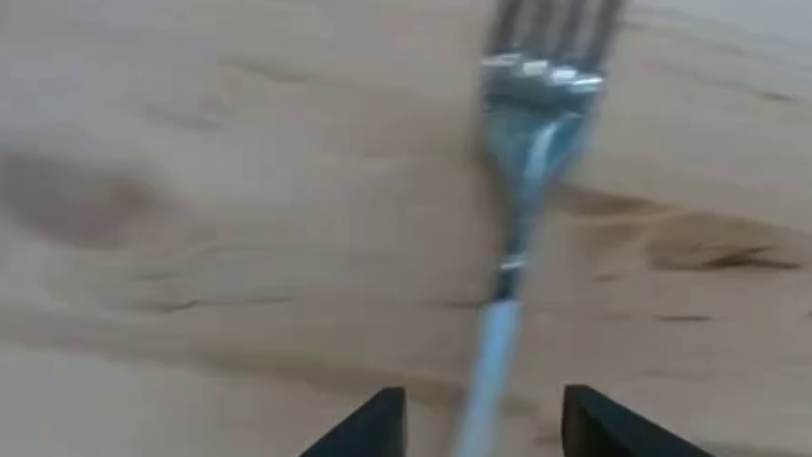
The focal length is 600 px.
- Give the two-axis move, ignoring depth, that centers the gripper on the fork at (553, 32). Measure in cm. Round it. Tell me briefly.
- 1 cm to the right and 7 cm up, roughly.
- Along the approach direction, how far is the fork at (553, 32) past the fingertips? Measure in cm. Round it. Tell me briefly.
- About 3 cm.
